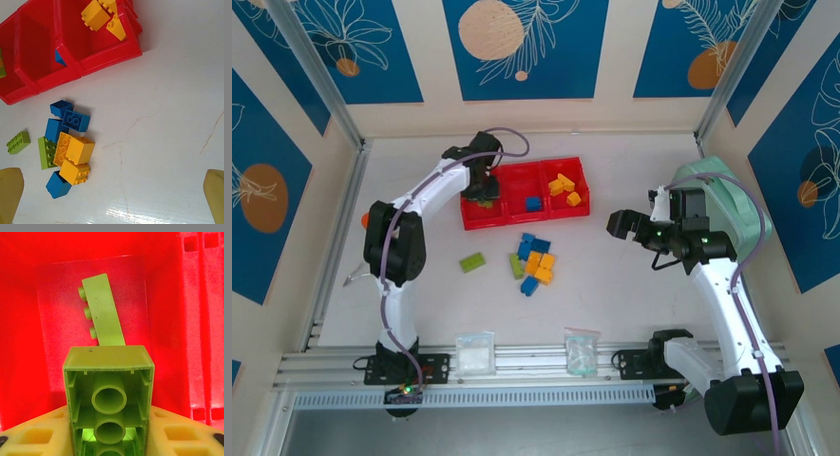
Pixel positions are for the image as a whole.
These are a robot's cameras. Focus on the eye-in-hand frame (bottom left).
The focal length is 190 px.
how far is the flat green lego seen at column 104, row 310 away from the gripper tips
~75 mm
